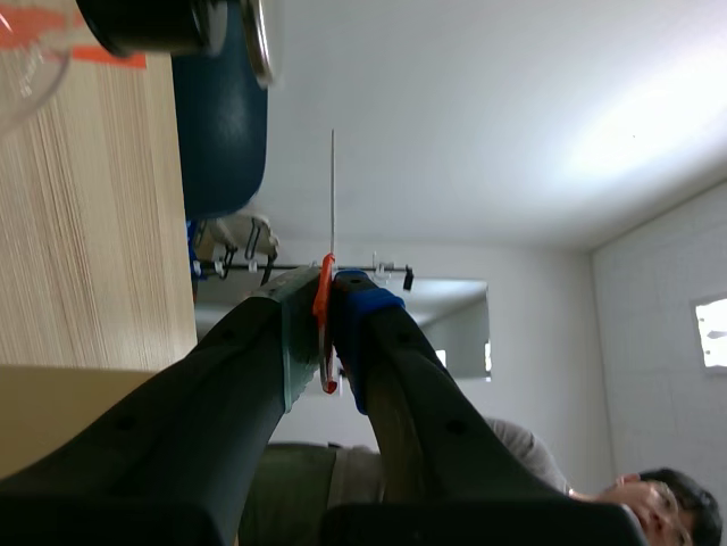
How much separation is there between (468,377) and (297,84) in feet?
6.123

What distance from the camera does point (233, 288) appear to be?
2.463m

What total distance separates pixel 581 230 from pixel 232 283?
1.876 m

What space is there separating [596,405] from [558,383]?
0.233 metres

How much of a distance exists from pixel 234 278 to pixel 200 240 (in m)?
0.470

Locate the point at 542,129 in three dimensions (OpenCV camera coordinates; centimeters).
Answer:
(56.8, -46.5, 145.7)

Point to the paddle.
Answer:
(332, 193)

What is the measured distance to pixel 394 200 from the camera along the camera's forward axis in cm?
201.7

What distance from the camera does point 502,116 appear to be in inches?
55.37

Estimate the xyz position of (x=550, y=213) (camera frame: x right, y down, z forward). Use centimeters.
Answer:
(84.4, -26.6, 207.4)

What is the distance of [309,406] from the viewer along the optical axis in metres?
2.283

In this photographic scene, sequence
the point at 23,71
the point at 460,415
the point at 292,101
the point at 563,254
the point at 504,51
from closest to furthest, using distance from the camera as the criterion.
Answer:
the point at 460,415, the point at 23,71, the point at 504,51, the point at 292,101, the point at 563,254

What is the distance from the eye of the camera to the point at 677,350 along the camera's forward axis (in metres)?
1.916

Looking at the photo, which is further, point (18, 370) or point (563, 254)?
point (563, 254)

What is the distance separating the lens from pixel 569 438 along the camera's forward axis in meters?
2.348

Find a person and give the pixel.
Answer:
(650, 507)

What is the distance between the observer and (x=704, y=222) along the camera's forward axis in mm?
1786

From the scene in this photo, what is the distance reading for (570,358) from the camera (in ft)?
7.969

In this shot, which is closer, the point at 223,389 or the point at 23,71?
the point at 223,389
